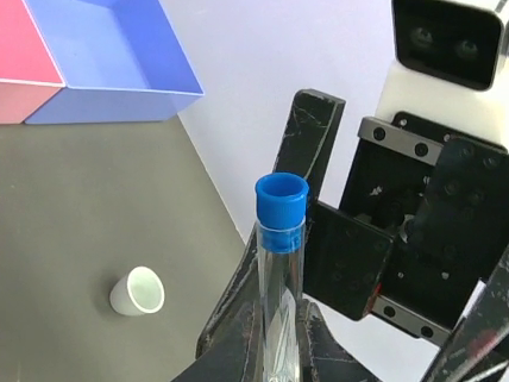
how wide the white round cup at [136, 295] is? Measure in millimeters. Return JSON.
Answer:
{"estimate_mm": 49}
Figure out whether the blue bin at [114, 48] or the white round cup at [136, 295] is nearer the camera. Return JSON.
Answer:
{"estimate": "white round cup"}
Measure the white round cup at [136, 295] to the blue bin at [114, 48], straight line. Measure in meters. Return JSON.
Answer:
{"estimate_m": 0.342}
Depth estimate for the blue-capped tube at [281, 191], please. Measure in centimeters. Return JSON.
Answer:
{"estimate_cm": 11.4}
